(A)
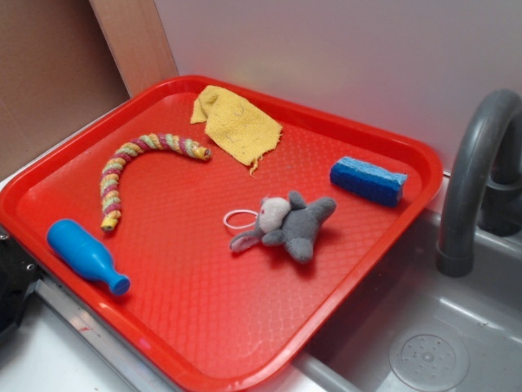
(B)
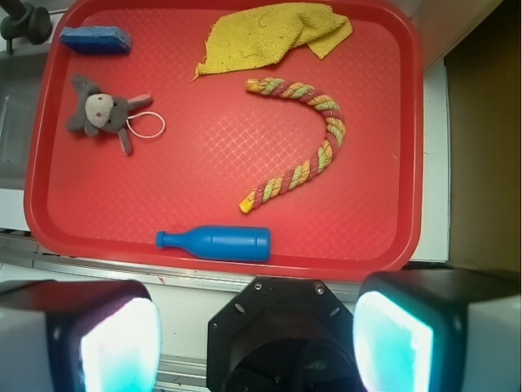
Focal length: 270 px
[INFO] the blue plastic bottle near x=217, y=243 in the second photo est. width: 3.1 cm
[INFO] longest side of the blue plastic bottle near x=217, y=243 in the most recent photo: 11.2 cm
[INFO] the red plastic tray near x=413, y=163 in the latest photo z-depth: 26.2 cm
